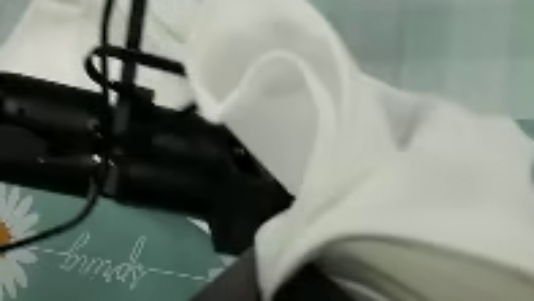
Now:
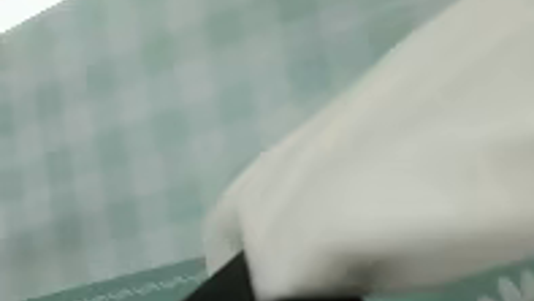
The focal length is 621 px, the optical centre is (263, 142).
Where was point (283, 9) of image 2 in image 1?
out of view
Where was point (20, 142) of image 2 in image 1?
out of view
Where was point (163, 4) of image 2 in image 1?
out of view
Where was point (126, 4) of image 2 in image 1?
out of view
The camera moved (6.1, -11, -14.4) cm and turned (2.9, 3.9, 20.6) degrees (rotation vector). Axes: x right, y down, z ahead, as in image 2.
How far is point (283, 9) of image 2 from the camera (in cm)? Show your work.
Match in image 1: out of view, so can't triangulate
Depth by eye ≈ 58.2 cm
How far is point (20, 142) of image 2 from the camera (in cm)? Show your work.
Match in image 1: out of view, so can't triangulate
Depth by eye ≈ 73.0 cm
